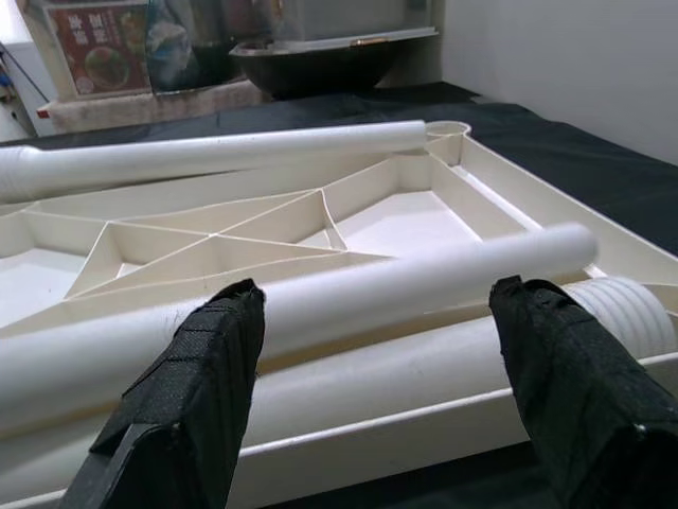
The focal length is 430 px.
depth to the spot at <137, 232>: 32.1 cm
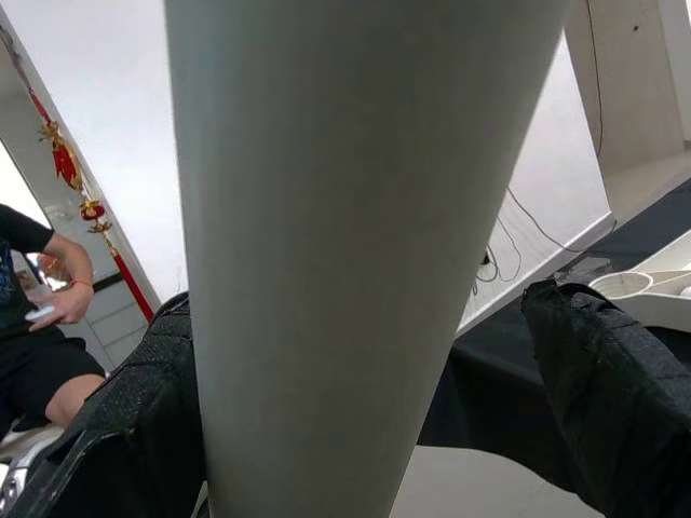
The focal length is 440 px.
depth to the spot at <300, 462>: 6.3 cm
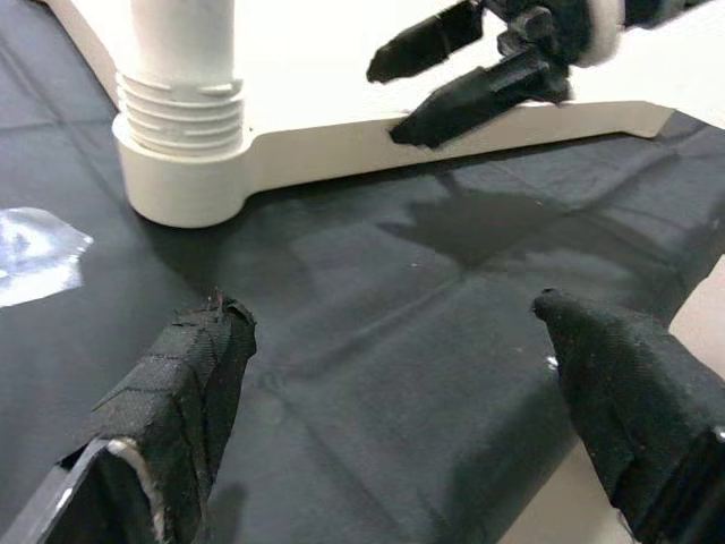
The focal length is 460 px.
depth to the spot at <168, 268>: 19.5 cm
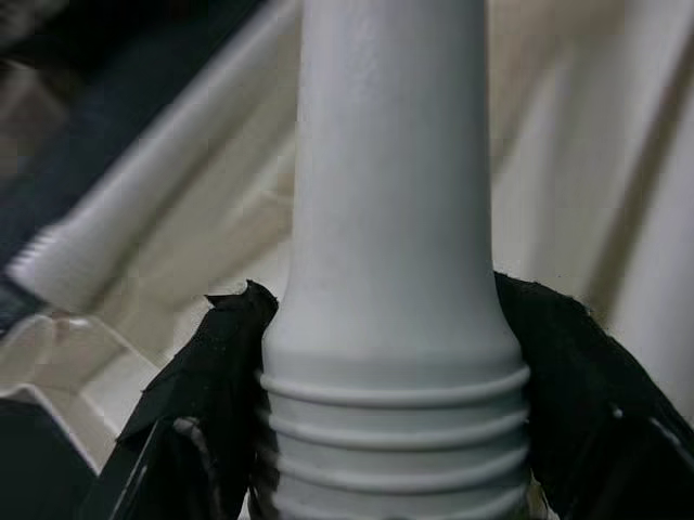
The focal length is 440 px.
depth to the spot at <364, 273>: 6.6 cm
